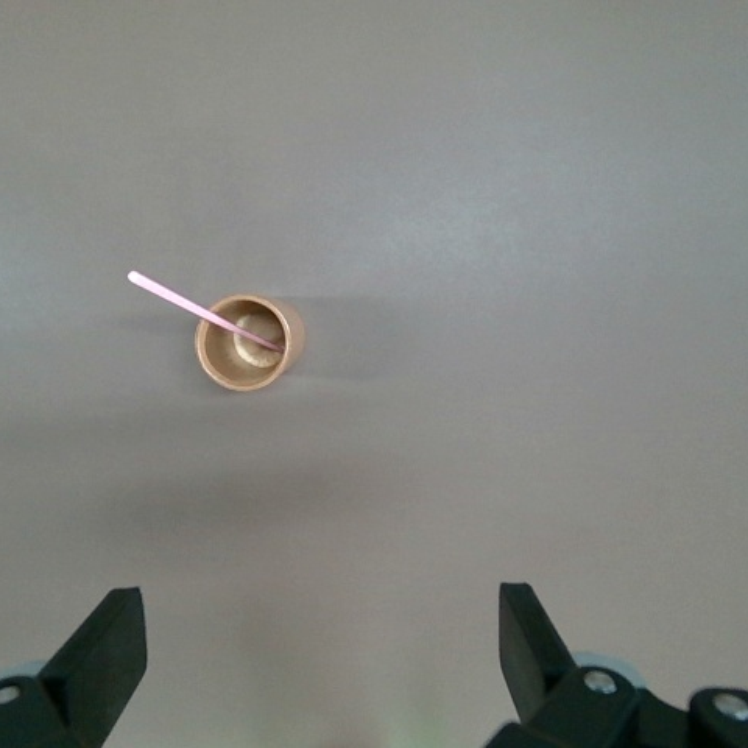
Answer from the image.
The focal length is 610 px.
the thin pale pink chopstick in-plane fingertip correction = 12.5 cm to the left / 6.7 cm up
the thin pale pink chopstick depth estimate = 55.9 cm
